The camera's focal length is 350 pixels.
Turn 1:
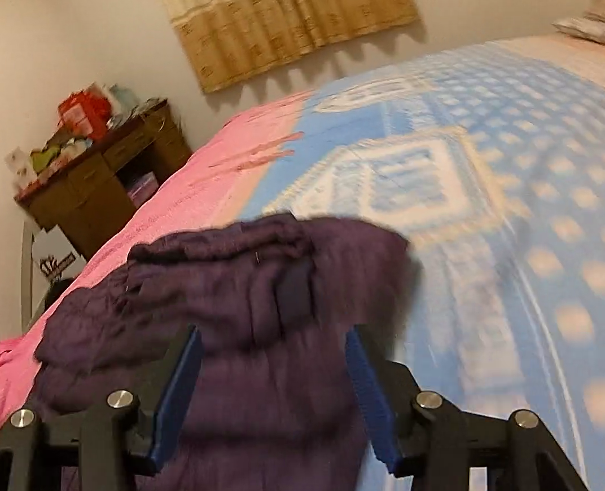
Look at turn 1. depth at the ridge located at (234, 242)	15.7 in
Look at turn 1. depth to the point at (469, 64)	33.2 in
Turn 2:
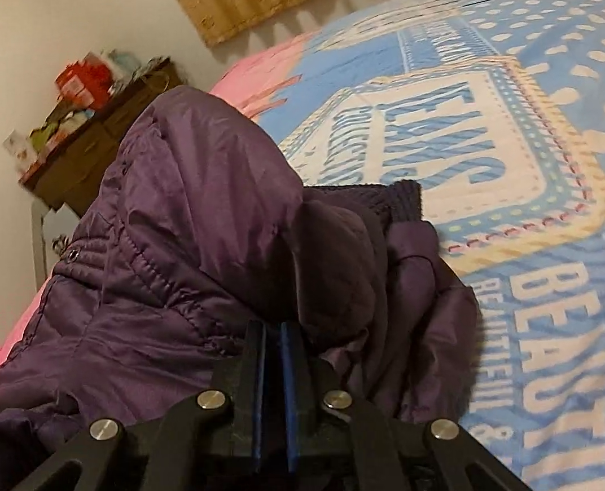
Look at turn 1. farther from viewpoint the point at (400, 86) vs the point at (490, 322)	the point at (400, 86)
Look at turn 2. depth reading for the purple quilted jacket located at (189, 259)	5.1 in
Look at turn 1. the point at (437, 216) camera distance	15.0 in
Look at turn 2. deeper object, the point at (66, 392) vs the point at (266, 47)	the point at (266, 47)
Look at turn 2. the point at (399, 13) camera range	26.8 in
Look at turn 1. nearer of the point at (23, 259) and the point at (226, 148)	the point at (226, 148)
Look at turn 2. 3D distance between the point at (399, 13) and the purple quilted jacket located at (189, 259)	33.1 in
